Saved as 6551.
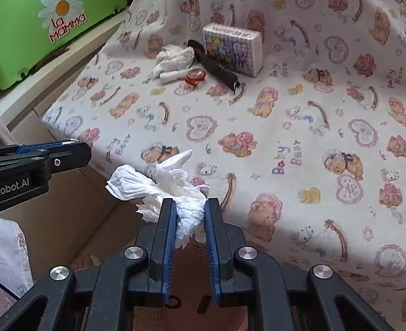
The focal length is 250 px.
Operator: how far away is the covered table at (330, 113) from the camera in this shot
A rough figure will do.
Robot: Approx. 224 mm.
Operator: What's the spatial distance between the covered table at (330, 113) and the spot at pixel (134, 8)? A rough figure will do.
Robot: Approx. 408 mm.
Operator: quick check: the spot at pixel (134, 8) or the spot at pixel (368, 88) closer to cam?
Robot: The spot at pixel (368, 88).
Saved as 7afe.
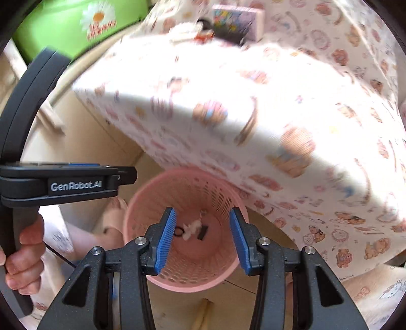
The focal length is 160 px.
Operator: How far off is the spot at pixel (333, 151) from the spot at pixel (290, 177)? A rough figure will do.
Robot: Approx. 36 mm.
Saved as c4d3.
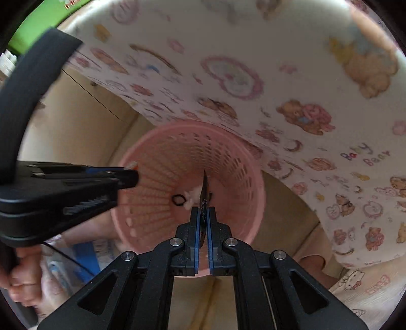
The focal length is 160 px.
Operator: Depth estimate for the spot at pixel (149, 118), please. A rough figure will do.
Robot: Approx. 298 mm.
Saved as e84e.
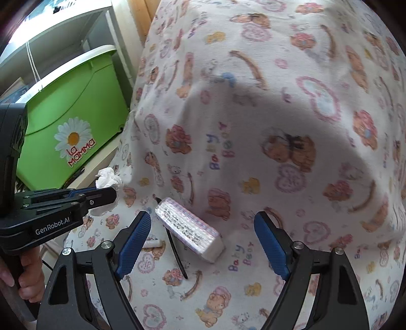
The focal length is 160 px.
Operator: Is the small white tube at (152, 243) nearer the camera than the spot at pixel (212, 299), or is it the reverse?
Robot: The spot at pixel (212, 299).
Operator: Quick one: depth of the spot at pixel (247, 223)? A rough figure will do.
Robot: Approx. 150 mm.
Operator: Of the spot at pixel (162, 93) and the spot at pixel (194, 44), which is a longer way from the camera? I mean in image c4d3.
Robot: The spot at pixel (162, 93).
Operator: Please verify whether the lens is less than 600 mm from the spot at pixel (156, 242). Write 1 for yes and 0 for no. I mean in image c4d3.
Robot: 1
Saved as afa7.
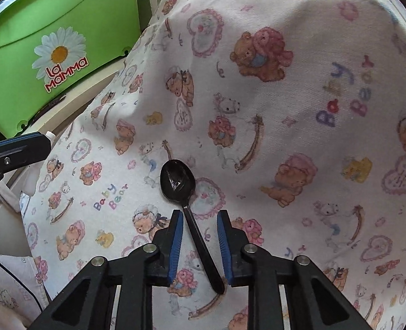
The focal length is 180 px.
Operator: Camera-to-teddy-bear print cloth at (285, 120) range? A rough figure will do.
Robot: Approx. 81 mm.
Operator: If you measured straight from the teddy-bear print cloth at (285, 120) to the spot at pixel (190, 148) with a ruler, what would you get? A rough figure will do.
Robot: Approx. 86 mm.
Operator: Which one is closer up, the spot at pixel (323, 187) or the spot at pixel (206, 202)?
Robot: The spot at pixel (323, 187).
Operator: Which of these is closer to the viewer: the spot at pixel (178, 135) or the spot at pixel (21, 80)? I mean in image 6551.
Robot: The spot at pixel (178, 135).
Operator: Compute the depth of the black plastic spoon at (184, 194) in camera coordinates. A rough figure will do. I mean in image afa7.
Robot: Approx. 138 mm.
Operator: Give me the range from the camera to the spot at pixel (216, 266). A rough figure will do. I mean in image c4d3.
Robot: Approx. 63 mm.
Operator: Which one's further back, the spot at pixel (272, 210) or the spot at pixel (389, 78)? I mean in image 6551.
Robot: The spot at pixel (389, 78).
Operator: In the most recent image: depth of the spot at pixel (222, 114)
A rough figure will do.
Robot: Approx. 110 mm.
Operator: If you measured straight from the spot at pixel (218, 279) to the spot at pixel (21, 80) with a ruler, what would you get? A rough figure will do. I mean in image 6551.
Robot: Approx. 525 mm.
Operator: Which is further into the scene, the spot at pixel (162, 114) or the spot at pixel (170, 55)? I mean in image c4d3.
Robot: The spot at pixel (162, 114).
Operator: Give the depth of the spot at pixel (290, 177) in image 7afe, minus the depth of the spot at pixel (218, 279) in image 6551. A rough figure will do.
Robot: 22 mm.
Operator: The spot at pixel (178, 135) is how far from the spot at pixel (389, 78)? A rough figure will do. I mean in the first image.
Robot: Approx. 279 mm.
